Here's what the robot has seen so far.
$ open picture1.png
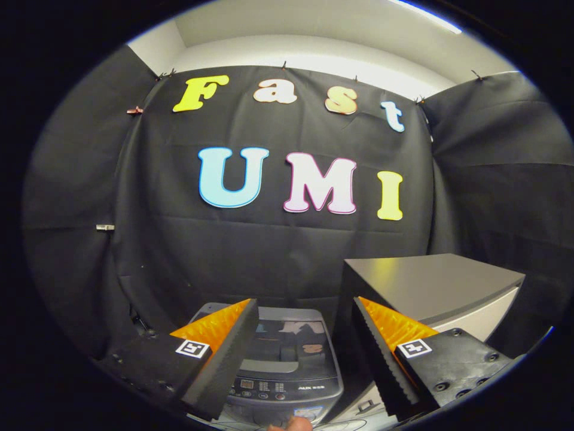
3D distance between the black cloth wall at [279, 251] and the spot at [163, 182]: 65.6 centimeters
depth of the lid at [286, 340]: 39.2 centimeters
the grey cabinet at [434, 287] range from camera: 23.7 centimeters
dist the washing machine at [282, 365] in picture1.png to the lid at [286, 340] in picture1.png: 10.5 centimeters
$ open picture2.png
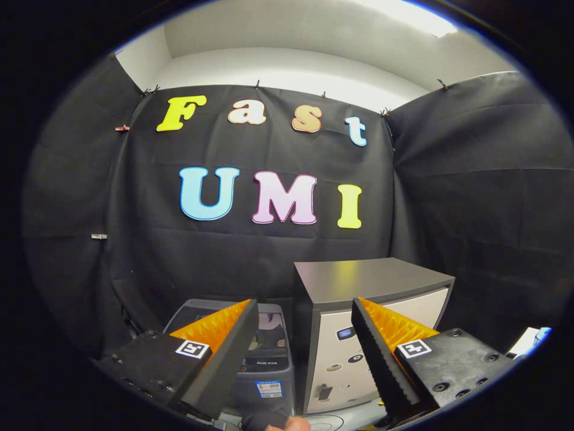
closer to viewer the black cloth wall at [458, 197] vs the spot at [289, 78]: The black cloth wall at [458, 197]
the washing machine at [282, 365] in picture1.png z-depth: 28.7 centimeters
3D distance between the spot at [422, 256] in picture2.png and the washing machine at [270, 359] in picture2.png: 109.5 centimeters
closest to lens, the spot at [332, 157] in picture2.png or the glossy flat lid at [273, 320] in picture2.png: The glossy flat lid at [273, 320] in picture2.png
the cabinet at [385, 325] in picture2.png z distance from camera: 8.9 centimeters
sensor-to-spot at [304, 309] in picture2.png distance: 37.3 centimeters
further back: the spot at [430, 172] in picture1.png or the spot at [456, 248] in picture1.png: The spot at [430, 172] in picture1.png
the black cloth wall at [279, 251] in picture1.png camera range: 85.7 centimeters
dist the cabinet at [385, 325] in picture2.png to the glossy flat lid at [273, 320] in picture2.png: 58.0 centimeters
